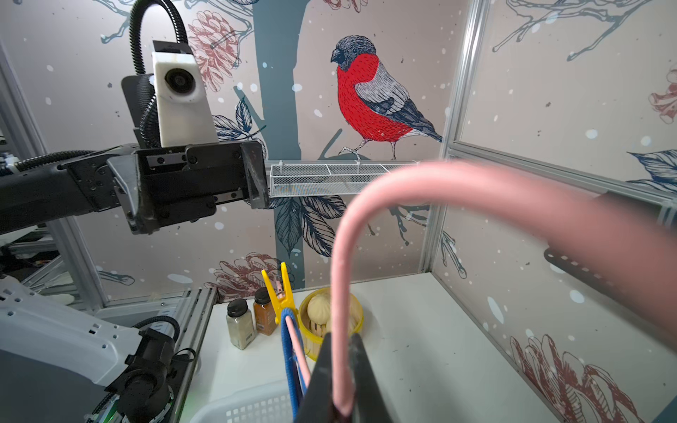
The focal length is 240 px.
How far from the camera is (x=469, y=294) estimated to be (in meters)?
0.729

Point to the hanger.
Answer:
(341, 274)

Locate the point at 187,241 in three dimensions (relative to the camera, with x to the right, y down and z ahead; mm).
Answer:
(-435, 87, 679)

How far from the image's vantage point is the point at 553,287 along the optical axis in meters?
0.515

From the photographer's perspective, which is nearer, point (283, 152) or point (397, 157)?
point (283, 152)

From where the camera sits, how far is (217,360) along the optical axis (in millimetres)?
541

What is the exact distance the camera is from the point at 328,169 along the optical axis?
647 mm

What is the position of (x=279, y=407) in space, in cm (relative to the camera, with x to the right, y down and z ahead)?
(-10.0, 30.7, 39.3)

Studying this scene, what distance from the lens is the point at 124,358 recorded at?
1.206ft

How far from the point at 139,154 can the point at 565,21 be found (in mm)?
715

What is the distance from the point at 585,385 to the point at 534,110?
0.528 metres

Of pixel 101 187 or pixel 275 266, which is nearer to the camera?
pixel 101 187

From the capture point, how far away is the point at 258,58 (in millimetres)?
557

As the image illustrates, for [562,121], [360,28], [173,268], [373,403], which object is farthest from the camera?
[173,268]

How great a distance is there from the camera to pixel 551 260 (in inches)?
14.36

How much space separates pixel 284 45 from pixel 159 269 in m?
0.666

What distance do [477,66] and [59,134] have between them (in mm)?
1017

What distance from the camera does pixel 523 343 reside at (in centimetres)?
57.2
